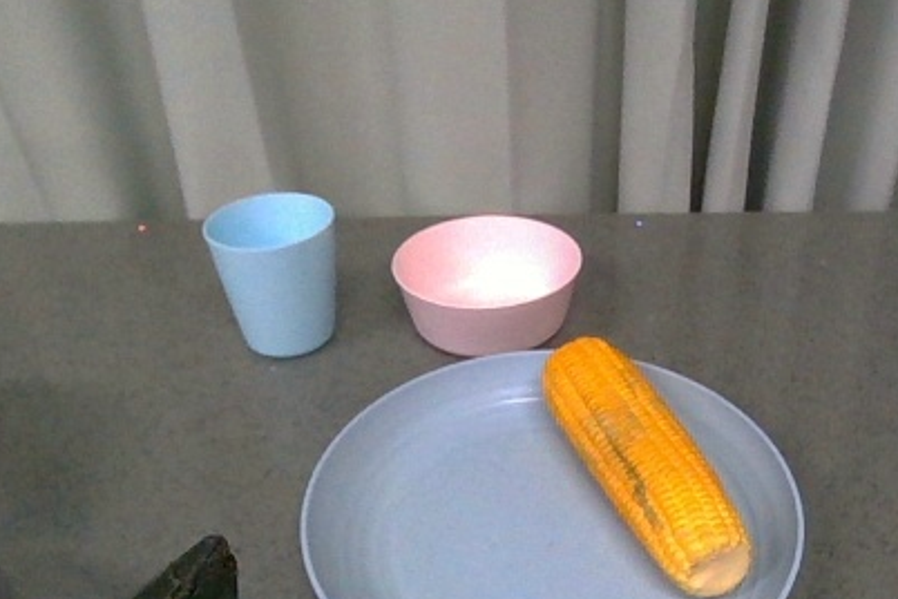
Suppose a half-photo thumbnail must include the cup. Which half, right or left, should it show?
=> left
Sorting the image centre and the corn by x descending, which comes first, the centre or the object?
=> the object
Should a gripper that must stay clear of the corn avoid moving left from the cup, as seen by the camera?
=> no
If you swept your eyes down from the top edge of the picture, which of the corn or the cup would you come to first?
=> the cup
